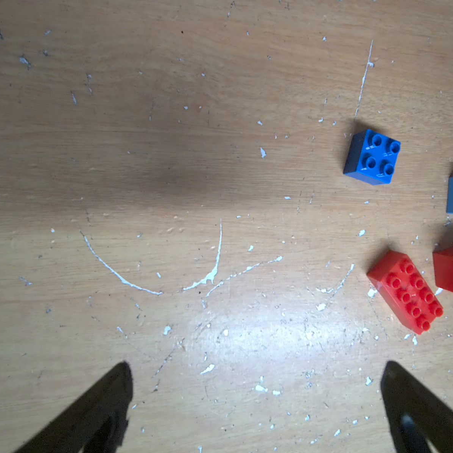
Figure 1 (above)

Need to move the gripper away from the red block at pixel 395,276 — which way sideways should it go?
left
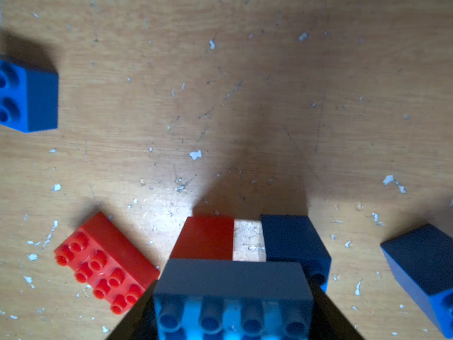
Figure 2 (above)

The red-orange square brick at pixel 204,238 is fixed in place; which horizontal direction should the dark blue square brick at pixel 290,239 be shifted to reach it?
left
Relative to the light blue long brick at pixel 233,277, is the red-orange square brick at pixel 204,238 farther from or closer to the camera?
farther
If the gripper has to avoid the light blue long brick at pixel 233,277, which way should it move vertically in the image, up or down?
down
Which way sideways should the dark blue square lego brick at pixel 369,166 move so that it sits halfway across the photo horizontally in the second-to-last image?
left
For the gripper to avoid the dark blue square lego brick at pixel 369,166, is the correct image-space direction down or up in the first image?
down
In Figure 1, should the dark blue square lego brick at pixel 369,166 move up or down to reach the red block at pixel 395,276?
down
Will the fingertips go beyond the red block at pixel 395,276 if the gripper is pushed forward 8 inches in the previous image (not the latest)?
yes
